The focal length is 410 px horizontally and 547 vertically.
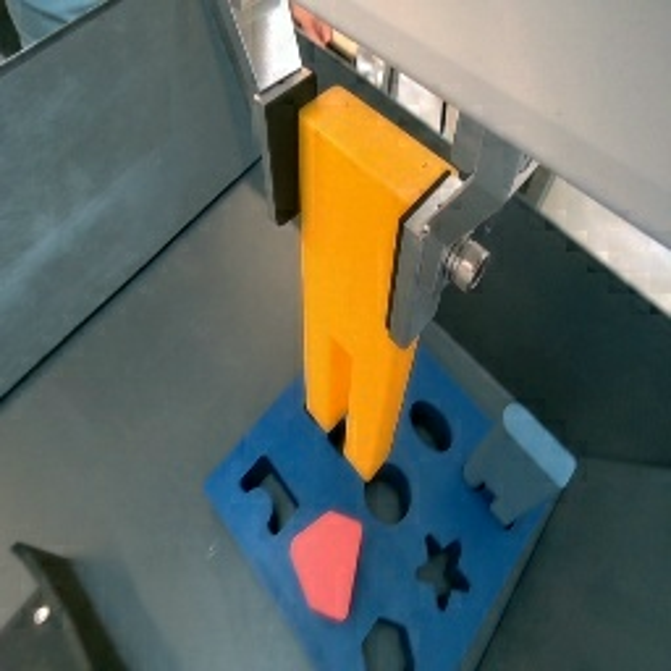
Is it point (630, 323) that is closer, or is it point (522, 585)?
point (630, 323)

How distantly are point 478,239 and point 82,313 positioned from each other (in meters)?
0.46

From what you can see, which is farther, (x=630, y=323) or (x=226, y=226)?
(x=226, y=226)

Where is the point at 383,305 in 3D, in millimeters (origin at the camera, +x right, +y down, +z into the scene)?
(20, -8, 146)

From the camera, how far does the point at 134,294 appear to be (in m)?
0.51

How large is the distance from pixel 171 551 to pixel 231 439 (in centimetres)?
9.9

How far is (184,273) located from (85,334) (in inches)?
5.02

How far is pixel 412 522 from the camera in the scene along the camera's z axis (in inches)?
14.17

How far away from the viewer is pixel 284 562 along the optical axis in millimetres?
348

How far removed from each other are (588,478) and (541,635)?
5.20 inches

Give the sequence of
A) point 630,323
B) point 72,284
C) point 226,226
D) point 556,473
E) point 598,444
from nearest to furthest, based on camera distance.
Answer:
point 556,473
point 630,323
point 598,444
point 72,284
point 226,226

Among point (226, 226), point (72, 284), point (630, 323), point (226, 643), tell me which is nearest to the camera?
point (630, 323)

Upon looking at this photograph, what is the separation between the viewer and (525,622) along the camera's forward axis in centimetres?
35.8

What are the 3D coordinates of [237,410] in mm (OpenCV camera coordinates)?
(-100, 62, 452)

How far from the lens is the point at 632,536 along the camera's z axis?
1.146 ft

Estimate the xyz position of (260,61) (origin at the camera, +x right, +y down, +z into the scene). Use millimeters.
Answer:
(-21, -65, 128)

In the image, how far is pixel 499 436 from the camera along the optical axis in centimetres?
29.9

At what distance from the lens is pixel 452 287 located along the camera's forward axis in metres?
0.46

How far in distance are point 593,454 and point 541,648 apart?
0.16m

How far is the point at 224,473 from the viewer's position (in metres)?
0.38

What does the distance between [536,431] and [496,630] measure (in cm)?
17.1

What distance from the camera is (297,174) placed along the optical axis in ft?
0.49

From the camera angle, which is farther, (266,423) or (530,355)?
(530,355)
